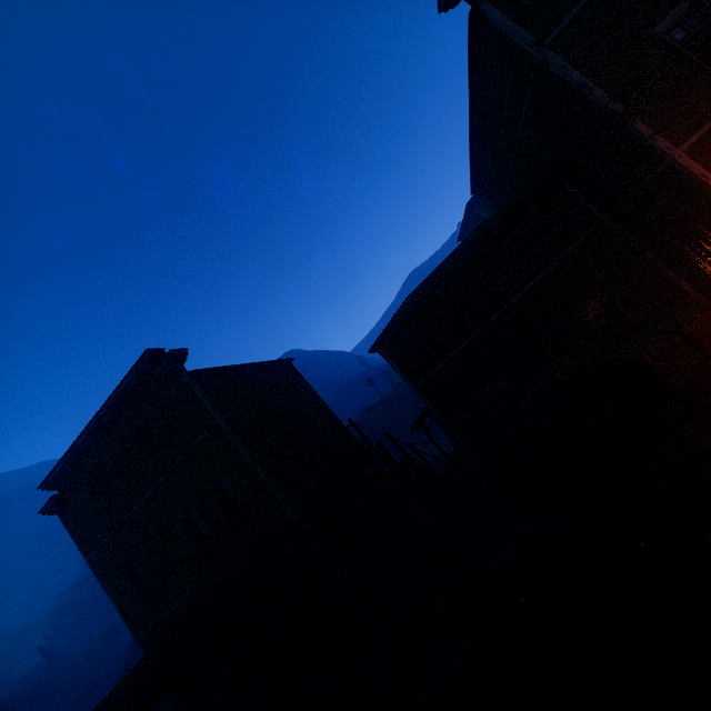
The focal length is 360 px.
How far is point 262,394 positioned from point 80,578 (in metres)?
77.8

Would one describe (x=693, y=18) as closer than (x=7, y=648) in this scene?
Yes

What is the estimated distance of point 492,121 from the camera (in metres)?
12.8

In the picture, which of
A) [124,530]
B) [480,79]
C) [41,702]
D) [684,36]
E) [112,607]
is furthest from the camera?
[112,607]

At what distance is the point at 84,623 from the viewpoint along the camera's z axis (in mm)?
58250

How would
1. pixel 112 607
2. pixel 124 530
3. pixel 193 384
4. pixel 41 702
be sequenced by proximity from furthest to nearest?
pixel 112 607 > pixel 41 702 > pixel 124 530 > pixel 193 384

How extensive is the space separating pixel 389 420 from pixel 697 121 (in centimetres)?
3387

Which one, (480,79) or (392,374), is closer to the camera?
(480,79)

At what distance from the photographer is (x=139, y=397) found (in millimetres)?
14344

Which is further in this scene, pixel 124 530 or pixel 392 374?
pixel 392 374

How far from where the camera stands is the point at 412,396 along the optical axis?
4259cm

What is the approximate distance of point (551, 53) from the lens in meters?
8.48

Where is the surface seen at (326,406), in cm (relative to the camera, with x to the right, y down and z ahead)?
(-169, 290, 2038)

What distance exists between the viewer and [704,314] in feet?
27.9

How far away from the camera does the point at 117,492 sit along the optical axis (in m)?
15.0

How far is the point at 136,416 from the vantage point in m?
14.5

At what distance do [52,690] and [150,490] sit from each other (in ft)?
148

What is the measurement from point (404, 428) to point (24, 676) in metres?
61.1

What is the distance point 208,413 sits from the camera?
1332 centimetres

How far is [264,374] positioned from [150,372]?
5.40 meters

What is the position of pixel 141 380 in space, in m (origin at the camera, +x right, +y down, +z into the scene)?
(-8.52, 1.00, 14.16)

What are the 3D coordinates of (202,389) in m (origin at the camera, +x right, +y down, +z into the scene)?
(-5.84, 1.30, 13.60)

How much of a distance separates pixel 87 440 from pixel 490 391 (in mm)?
16441
